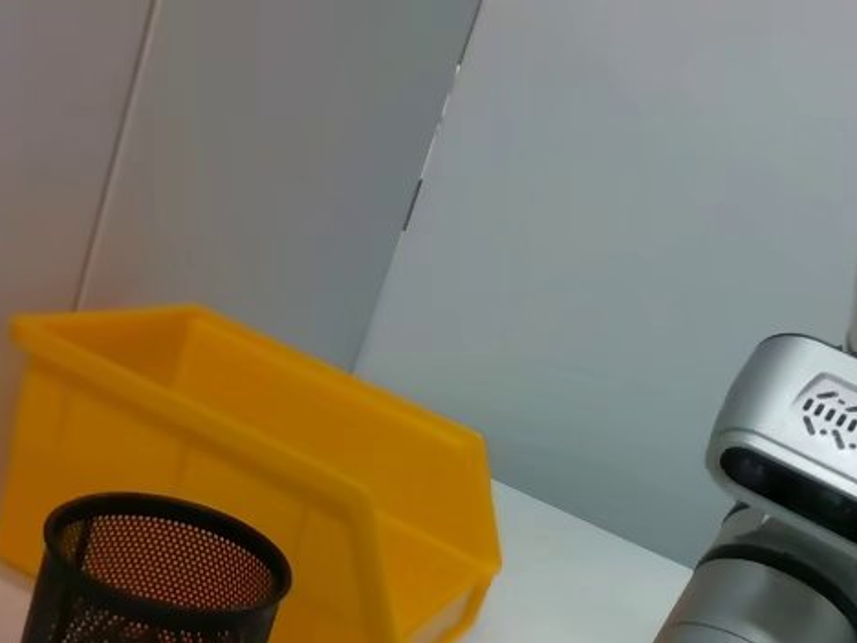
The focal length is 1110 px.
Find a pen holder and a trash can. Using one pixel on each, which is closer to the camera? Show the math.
Pen holder: at (145, 642), depth: about 35.0 cm
Trash can: at (270, 493), depth: about 46.8 cm
Depths: 35.0 < 46.8
Answer: pen holder
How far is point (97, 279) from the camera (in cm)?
57.4
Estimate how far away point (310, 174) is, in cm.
73.5
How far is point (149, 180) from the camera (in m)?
0.58
